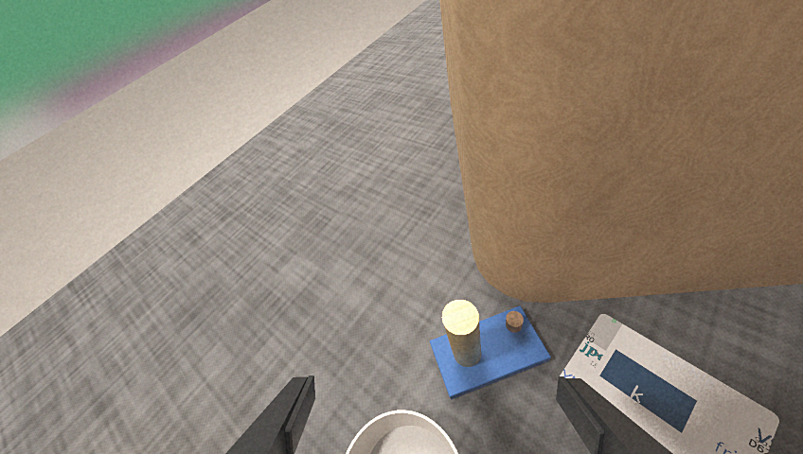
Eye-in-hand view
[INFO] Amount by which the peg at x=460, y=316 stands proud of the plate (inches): 2.4
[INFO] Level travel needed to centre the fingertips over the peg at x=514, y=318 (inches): 2.6
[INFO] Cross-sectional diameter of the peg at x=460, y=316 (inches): 0.7
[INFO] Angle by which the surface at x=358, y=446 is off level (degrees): 84
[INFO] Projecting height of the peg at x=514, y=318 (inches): 0.4
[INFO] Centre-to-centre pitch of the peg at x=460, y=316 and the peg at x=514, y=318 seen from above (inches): 1.4
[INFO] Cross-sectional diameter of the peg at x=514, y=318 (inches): 0.4
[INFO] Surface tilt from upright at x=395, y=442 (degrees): 90
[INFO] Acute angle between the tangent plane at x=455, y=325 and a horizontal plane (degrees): 0
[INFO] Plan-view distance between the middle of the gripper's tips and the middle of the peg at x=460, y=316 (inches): 1.5
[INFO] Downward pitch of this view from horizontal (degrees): 51
